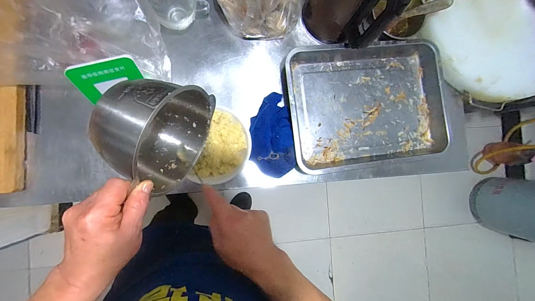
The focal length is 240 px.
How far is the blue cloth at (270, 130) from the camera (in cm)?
54.5
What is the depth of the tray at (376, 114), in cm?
58.2
